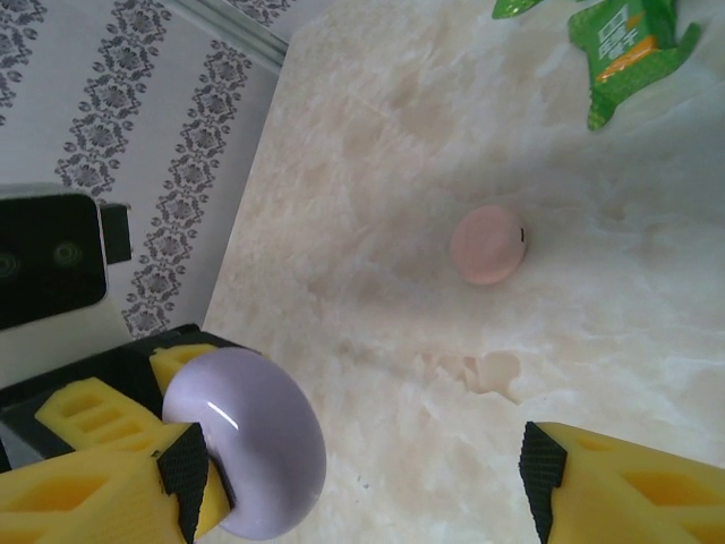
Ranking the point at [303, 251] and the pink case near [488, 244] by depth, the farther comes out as the point at [303, 251].
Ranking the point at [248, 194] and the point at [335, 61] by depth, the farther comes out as the point at [248, 194].
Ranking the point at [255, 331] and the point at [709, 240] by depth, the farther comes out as the point at [255, 331].
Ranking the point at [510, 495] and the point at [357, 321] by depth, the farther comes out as the point at [357, 321].
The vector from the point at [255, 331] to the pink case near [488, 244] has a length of 13 inches.
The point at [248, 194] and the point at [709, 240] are 23 inches apart.
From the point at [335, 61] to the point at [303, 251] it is 10 inches.
